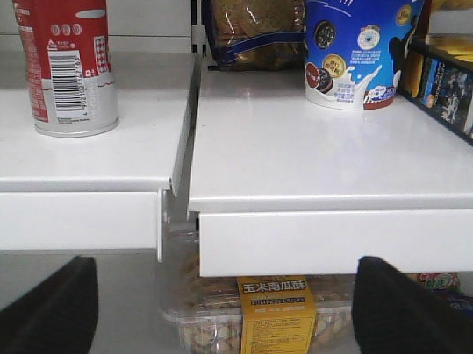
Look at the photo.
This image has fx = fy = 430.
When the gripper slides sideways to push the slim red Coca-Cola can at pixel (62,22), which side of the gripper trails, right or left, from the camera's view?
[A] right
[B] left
A
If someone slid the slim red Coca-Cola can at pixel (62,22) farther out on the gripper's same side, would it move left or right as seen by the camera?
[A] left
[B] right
A
